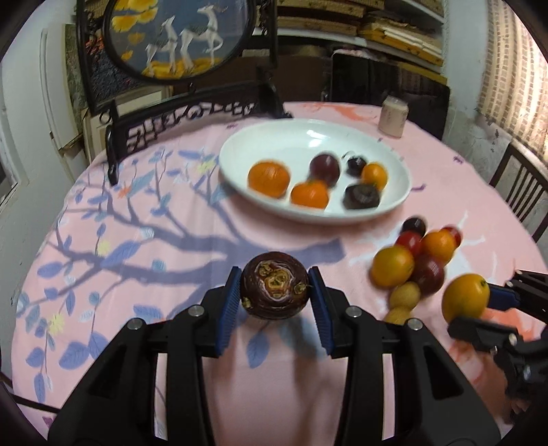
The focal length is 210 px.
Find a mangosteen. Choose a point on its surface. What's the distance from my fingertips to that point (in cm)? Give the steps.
Where the fingertips would meet: at (273, 272), depth: about 13.1 cm
Mangosteen: at (274, 290), depth: about 10.3 cm
Ahead = object depth - fingertip depth = 10.3 - 13.1 = -2.8 cm
Right of the fingertips: about 0.1 cm
Down from the fingertips: about 0.2 cm
Distance = sqrt(ahead^2 + right^2 + down^2) = sqrt((-2.8)^2 + 0.1^2 + 0.2^2) = 2.8 cm
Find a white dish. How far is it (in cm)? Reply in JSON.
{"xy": [308, 137], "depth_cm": 34.6}
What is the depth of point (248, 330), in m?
0.138
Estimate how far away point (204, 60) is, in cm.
30.8
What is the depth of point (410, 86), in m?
1.339
